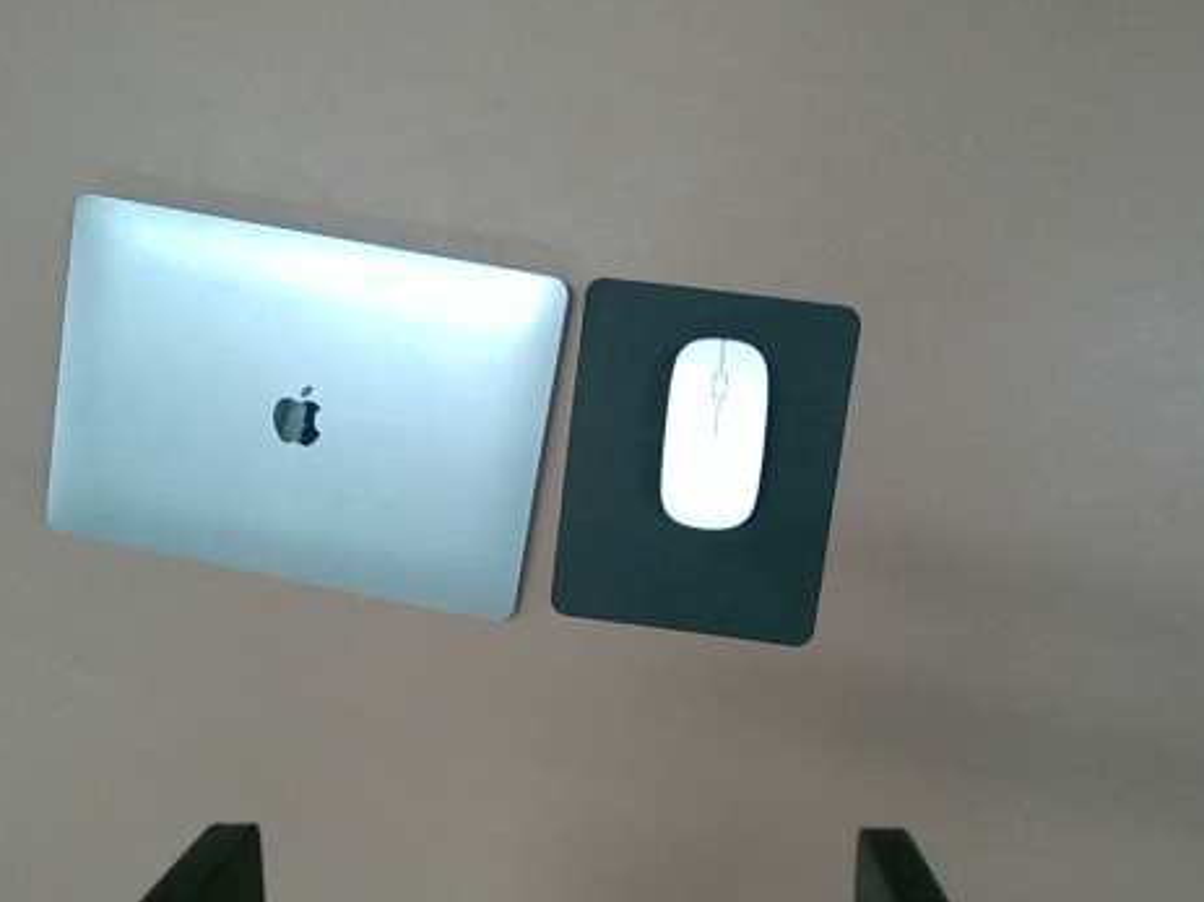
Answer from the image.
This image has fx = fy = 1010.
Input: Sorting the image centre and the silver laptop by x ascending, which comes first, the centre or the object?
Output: The object
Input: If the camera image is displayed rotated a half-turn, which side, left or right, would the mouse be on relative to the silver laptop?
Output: Left
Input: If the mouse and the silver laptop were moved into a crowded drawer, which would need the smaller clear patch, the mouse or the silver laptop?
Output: The mouse
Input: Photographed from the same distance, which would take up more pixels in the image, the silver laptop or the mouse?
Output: The silver laptop
